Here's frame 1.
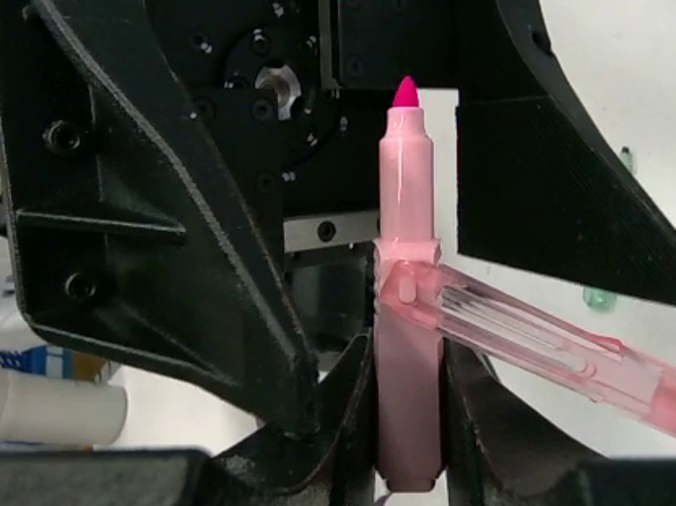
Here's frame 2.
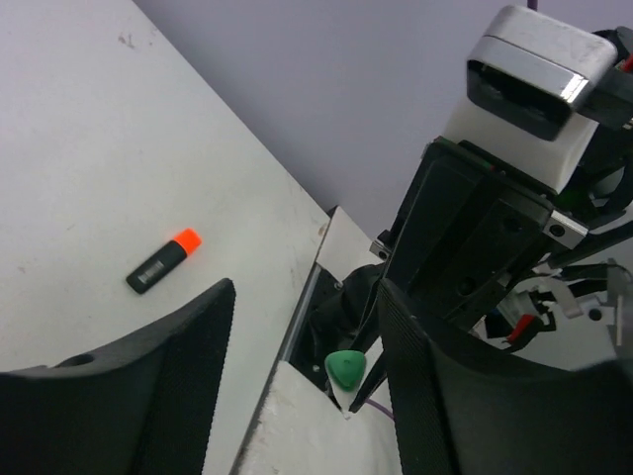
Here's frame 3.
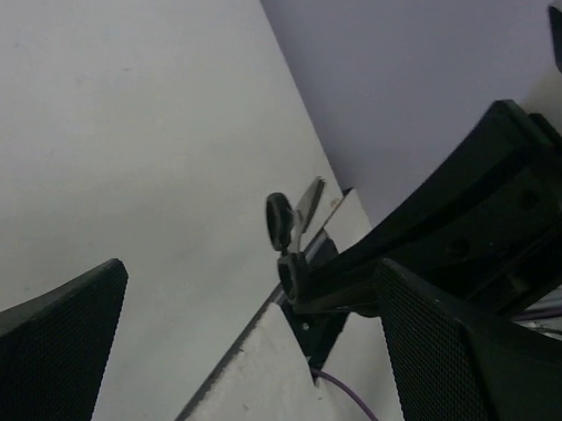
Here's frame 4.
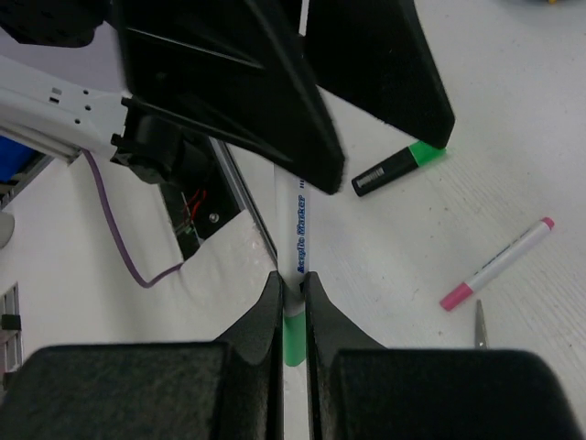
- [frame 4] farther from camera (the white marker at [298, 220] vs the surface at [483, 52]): the surface at [483, 52]
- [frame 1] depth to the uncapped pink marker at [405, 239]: 11.5 centimeters
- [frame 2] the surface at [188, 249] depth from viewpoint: 45.6 centimeters
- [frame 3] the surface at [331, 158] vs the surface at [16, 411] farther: the surface at [331, 158]
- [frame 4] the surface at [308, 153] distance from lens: 9.7 centimeters
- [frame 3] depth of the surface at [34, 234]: 27.5 centimeters
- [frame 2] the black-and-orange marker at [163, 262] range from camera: 42.3 centimeters
